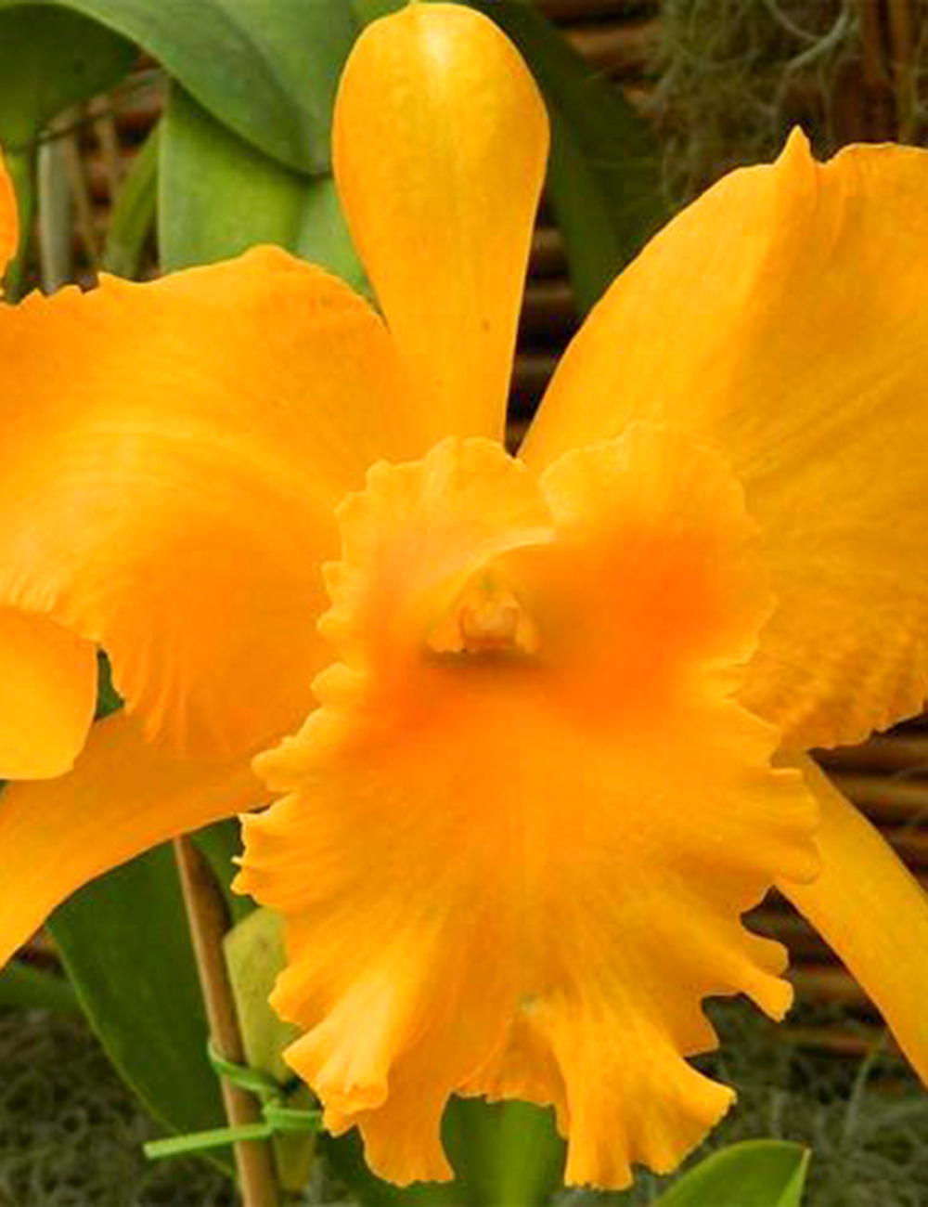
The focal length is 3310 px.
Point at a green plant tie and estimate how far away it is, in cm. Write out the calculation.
Location: (244, 1131)
Edge pixels: (143, 1148), (300, 1085)
Span in pixels = √((300 − 143)² + (1148 − 1085)²) = 169 px
Actual span ≈ 2.2 cm
Distance = focal length × actual span ÷ span in pixels = 3310 × 2.2 ÷ 169 = 43.1 cm
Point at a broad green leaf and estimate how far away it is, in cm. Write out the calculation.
Location: (144, 988)
Edge pixels: (127, 801), (225, 1159)
Span in pixels = √((225 − 127)² + (1159 − 801)²) = 371 px
Actual span ≈ 5.4 cm
Distance = focal length × actual span ÷ span in pixels = 3310 × 5.4 ÷ 371 = 48.2 cm
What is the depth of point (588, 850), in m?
0.36
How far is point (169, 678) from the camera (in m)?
0.36
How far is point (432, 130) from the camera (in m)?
0.39
